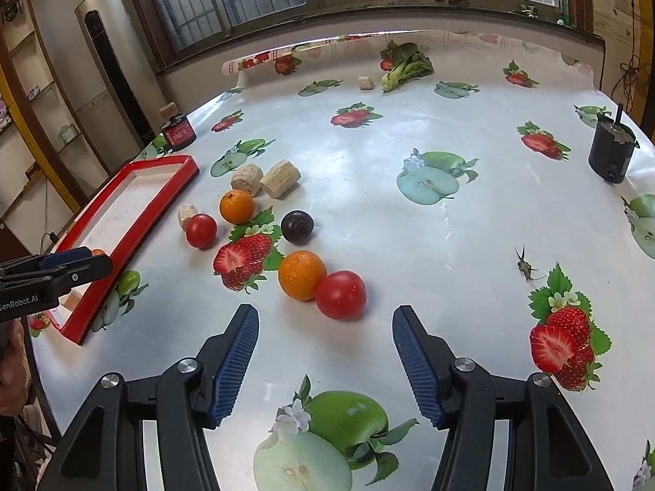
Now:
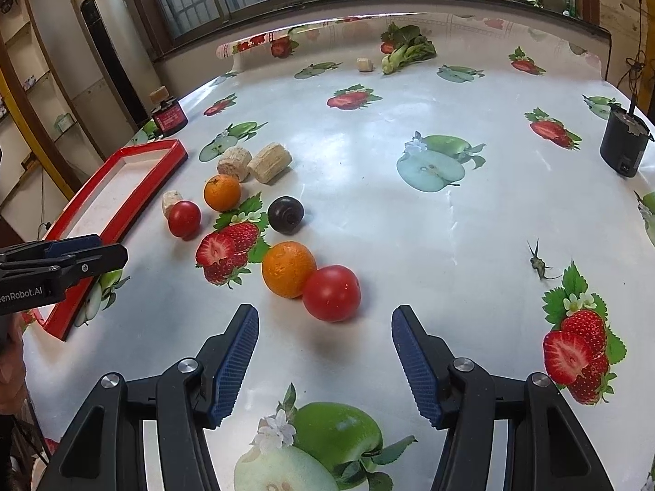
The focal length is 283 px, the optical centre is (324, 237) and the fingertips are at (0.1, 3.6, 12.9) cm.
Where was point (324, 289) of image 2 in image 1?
[334, 291]
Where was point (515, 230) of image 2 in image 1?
[506, 238]
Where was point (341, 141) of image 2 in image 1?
[345, 158]
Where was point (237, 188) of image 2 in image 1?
[250, 203]
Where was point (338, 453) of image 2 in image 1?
[349, 436]
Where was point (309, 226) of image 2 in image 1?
[319, 237]
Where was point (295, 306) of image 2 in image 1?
[308, 307]
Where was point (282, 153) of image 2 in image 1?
[292, 170]
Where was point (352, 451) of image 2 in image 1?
[362, 434]
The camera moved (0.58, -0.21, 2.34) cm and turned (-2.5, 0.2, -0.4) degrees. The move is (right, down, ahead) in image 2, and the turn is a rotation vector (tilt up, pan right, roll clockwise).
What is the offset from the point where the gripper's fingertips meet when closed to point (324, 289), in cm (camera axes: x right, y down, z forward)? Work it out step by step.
Same point in image 1: (334, 291)
Lens distortion: small
With the camera's turn undone = (334, 291) rotated by (2.5, -0.2, 0.4) degrees = (333, 278)
Shift in y = 278 − 289 = -11 px
Pixels from centre = 278 − 237 = 41 px
Depth = (focal length × move down − pixels from centre × move ahead) ÷ shift = (283 × (-0.21) − 41 × 2.34) ÷ (-11) = (-59.43 − 95.94) ÷ (-11) = -155.37 ÷ (-11) = 14.1 cm
Right of the camera = (x − centre x) × depth ÷ focal length = (324 − 324) × 14.1 ÷ 283 = 0.0 cm
Down from the camera = (y − centre y) × depth ÷ focal length = (289 − 237) × 14.1 ÷ 283 = 2.6 cm
From the fingertips = (right, down, depth) − fingertips = (0.0, 2.6, 14.1) − (0.1, 3.6, 12.9) = (-0.1, -1.0, 1.2) cm
Between the fingers? maybe
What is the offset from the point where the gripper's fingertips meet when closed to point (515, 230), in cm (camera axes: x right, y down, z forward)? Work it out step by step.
Same point in image 1: (506, 238)
Lens distortion: too large to triangulate
Depth ≈ 17.0 cm
Right of the camera ≈ 13.8 cm
Down from the camera ≈ -0.5 cm
From the fingertips = (right, down, depth) − fingertips = (13.8, -0.5, 17.0) − (0.1, 3.6, 12.9) = (13.7, -4.1, 4.1) cm
Between the fingers? no
